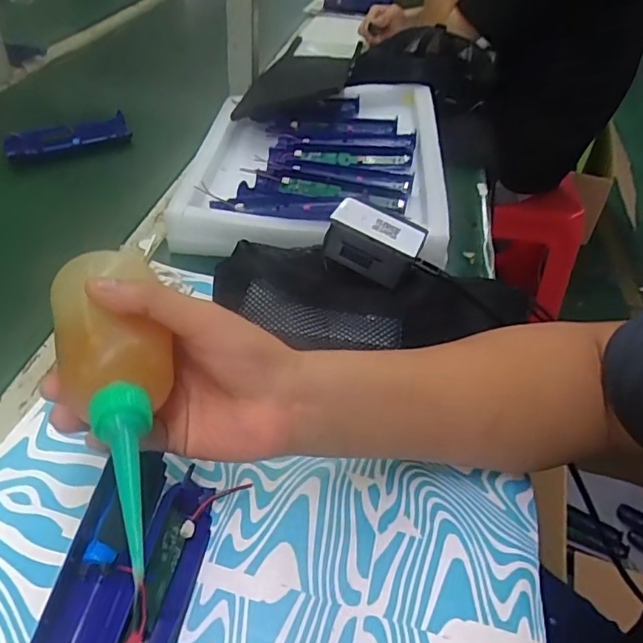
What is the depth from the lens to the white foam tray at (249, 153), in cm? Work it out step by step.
Edge pixels: (164, 210), (448, 224)
Actual span across the line of sight ≈ 34.5 cm
Span in the image = √((448 − 164)² + (224 − 210)²) = 284 px
Focal length ≈ 550 px
Distance from the camera = focal length × actual span / span in the image = 550 × 34.5 / 284 = 66.8 cm
